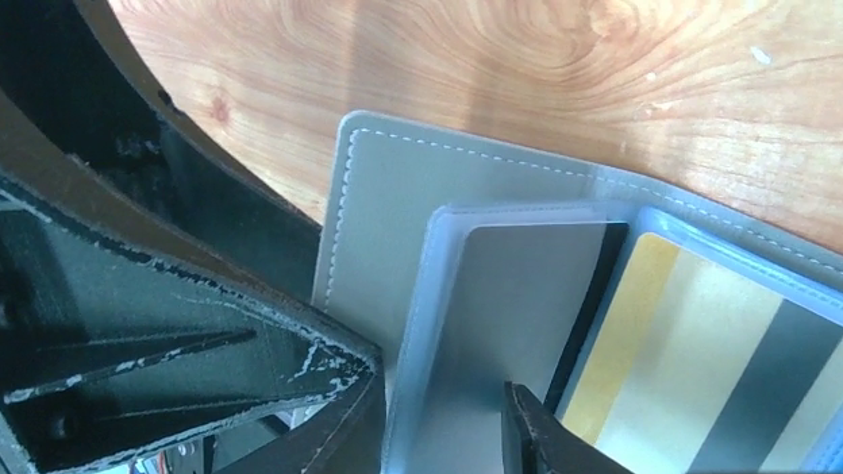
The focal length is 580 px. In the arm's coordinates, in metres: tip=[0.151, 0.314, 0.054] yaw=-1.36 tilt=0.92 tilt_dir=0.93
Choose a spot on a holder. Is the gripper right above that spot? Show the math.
Holder: at (404, 189)
Going straight down, the gripper lands at: (531, 356)
Offset right in the image: about -0.001 m
Offset up in the image: about 0.050 m
Image right, in the arm's axes = (cos(yaw), sin(yaw)) = (cos(-1.36), sin(-1.36)) = (0.209, -0.978)
Image up, in the arm's axes = (-sin(yaw), cos(yaw)) = (0.978, 0.209)
Move = offset right * image right + offset up * image up = -0.001 * (0.209, -0.978) + 0.050 * (0.978, 0.209) = (0.049, 0.011) m
Target = tip + move = (0.151, 0.314) + (0.049, 0.011) = (0.200, 0.325) m
Length of the move = sqrt(0.049^2 + 0.011^2) = 0.050 m
Lined up (within 0.02 m)? 0.050 >= 0.02, so no
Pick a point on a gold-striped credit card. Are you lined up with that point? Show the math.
Gold-striped credit card: at (708, 366)
Going straight down, the gripper lands at: (531, 356)
Offset right in the image: about 0.053 m
Offset up in the image: about 0.007 m
Image right, in the arm's axes = (cos(yaw), sin(yaw)) = (cos(-1.36), sin(-1.36)) = (0.209, -0.978)
Image up, in the arm's axes = (-sin(yaw), cos(yaw)) = (0.978, 0.209)
Move = offset right * image right + offset up * image up = 0.053 * (0.209, -0.978) + 0.007 * (0.978, 0.209) = (0.018, -0.050) m
Target = tip + move = (0.151, 0.314) + (0.018, -0.050) = (0.169, 0.264) m
Length of the move = sqrt(0.018^2 + (-0.050)^2) = 0.053 m
Lined up (within 0.02 m)? 0.053 >= 0.02, so no
